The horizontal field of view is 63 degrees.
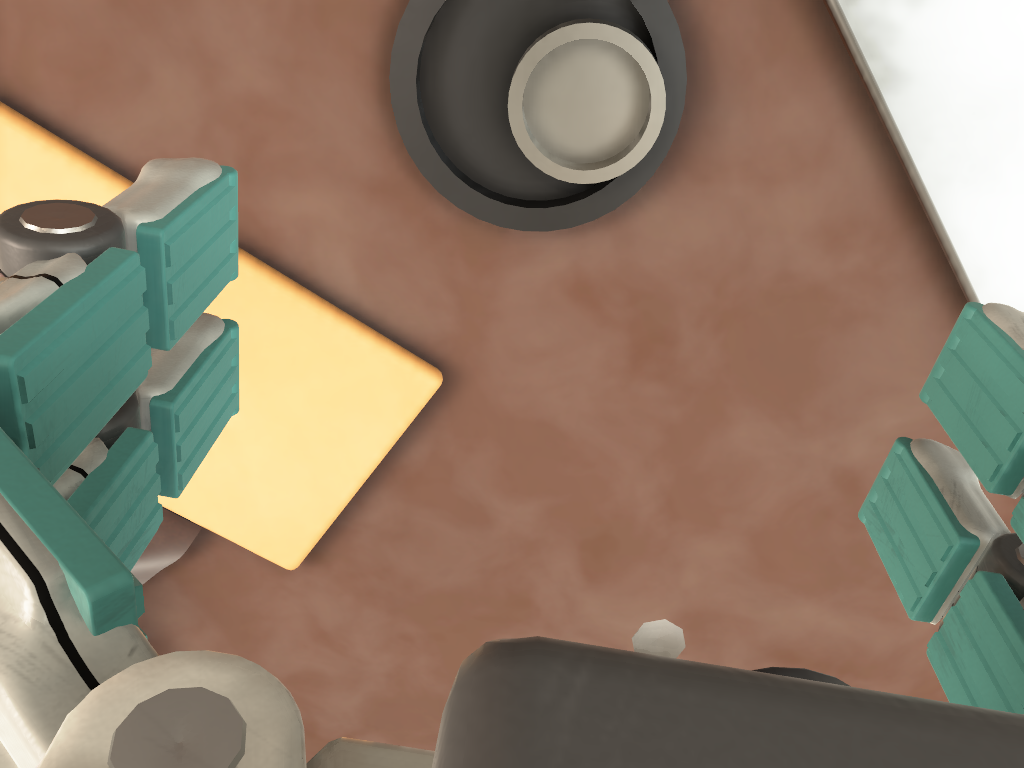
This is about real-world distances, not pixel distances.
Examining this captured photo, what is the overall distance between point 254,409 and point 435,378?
0.263 feet

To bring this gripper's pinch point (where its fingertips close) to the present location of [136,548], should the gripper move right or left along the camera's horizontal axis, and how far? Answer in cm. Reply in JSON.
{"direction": "left", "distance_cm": 6.6}

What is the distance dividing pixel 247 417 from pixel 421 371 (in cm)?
8.0

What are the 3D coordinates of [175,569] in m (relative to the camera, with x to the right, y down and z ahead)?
(-0.171, 0.094, 0.426)

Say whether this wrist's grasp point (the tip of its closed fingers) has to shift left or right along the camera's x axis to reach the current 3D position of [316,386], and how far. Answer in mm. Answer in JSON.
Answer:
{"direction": "left", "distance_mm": 93}

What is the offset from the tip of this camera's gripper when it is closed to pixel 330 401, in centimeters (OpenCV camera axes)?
(-8.8, 1.2, 20.4)

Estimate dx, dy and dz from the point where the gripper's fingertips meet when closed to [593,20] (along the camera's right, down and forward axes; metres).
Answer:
(0.014, -0.111, 0.118)

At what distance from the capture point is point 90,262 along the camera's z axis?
0.342 ft

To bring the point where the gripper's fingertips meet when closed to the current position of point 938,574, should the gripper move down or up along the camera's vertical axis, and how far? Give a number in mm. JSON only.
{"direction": "down", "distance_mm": 35}

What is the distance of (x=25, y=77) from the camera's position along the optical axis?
299 mm

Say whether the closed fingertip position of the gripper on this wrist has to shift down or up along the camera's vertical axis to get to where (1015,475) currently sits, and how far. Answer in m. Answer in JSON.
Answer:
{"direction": "down", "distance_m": 0.018}

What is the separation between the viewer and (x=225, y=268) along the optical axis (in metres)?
0.14

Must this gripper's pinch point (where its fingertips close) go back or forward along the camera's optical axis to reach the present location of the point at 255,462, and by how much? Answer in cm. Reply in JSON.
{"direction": "forward", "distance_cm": 22.4}

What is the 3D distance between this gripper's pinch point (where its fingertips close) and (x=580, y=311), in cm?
18.8

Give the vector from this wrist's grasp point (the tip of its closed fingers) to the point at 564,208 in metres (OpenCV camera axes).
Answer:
(0.007, -0.059, 0.156)

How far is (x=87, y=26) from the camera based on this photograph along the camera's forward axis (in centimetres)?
28.9

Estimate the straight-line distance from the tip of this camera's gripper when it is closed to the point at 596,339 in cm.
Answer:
19.4

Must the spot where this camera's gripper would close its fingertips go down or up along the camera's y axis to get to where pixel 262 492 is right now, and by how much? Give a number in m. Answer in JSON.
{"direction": "down", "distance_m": 0.054}

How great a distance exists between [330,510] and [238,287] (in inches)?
4.50

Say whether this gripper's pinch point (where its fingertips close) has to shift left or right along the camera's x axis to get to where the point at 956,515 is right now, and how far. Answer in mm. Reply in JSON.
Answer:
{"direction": "right", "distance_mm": 60}
